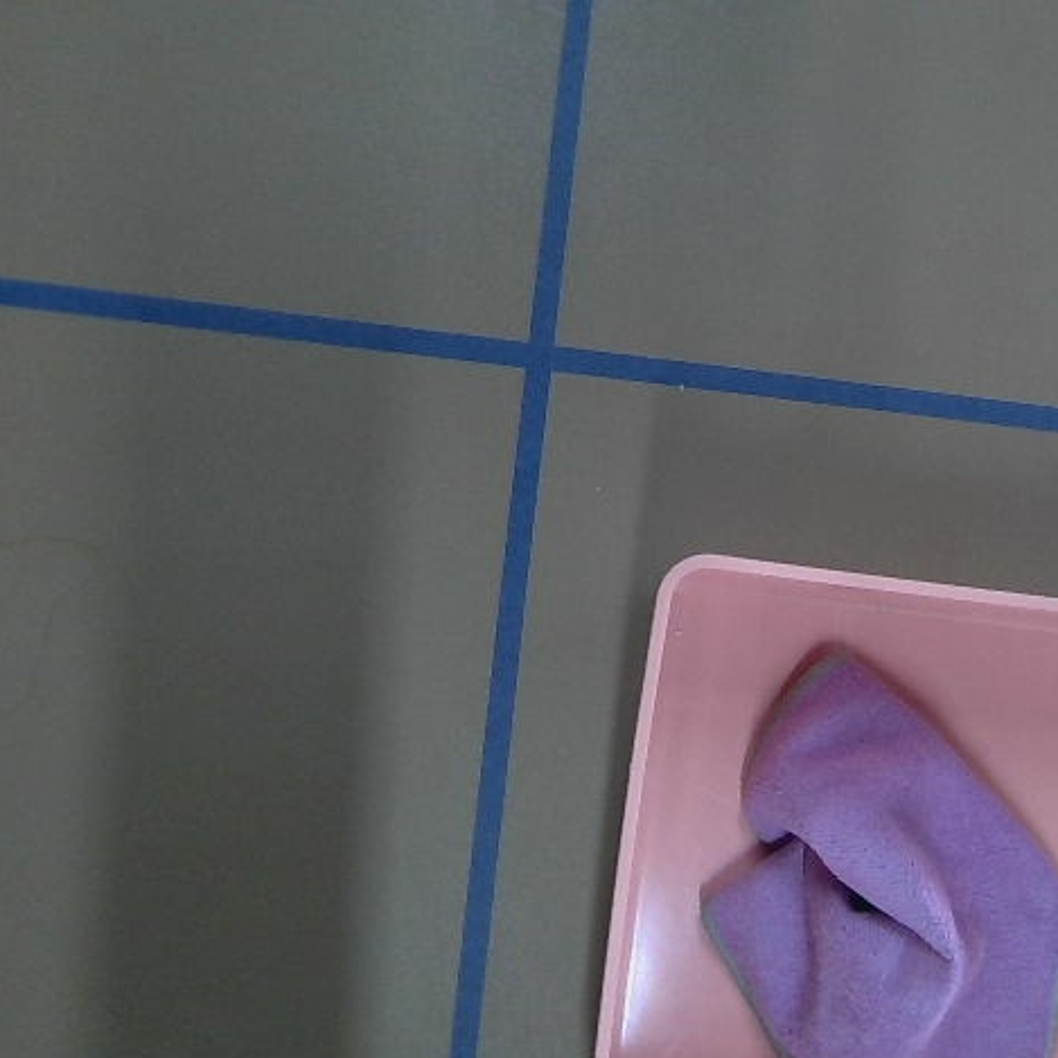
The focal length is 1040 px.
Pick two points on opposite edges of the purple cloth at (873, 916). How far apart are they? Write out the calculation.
Real size ≈ 12.4 cm
Opposite edges: (760, 1021), (999, 801)
Size in the image = √((999 - 760)² + (1021 - 801)²) = 325 px
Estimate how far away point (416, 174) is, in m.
0.40
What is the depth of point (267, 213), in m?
0.40
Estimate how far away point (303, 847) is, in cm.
39.5
